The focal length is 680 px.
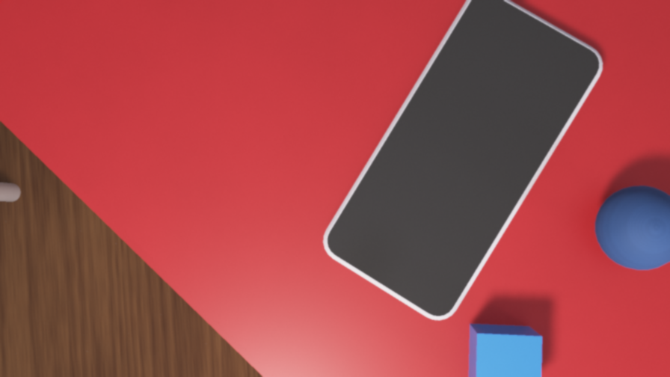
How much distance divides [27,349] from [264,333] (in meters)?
0.827

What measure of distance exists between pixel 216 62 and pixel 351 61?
0.235ft

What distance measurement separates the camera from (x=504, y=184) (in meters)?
0.339

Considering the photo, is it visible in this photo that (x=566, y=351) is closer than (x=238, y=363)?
Yes

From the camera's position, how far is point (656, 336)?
0.338m

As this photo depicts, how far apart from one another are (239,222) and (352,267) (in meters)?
0.064

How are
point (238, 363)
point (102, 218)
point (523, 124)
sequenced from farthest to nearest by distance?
1. point (238, 363)
2. point (102, 218)
3. point (523, 124)

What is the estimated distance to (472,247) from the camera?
0.339m

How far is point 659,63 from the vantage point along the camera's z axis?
0.343 meters

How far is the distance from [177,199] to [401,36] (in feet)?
0.478

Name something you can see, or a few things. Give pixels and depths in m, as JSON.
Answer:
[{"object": "ball", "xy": [635, 227], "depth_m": 0.304}, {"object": "phone", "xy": [462, 155], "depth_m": 0.341}]

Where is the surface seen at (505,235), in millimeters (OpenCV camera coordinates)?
(87, 24, 346)

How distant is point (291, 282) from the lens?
0.354 m

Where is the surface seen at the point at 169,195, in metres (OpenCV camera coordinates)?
(-0.088, 0.004, 0.361)

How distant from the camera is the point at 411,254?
34.1cm

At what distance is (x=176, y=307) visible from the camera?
102.2 centimetres

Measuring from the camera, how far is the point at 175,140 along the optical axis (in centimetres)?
36.2

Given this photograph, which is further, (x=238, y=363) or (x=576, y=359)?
(x=238, y=363)
